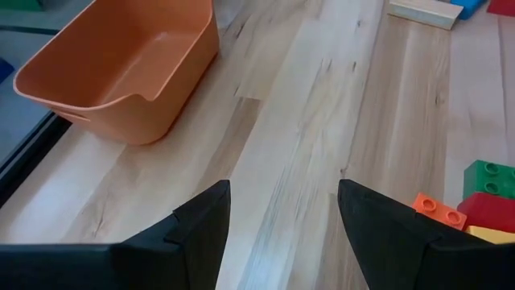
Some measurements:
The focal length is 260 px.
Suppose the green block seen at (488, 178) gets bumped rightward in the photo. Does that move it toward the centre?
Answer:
no
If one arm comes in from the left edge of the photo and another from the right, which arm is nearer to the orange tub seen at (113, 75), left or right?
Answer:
left
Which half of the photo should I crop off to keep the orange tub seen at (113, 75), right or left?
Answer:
right
